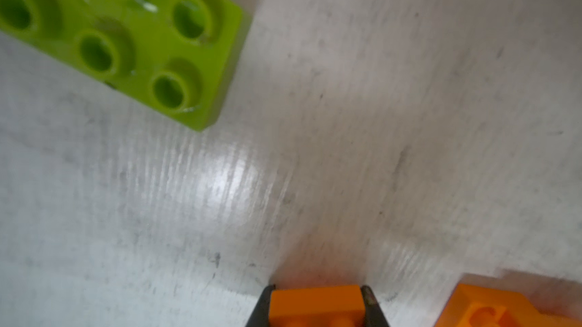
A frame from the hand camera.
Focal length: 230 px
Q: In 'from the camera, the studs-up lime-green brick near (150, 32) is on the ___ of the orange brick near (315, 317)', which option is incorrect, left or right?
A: Right
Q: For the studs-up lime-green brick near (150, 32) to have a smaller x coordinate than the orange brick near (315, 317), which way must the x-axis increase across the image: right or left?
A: Right
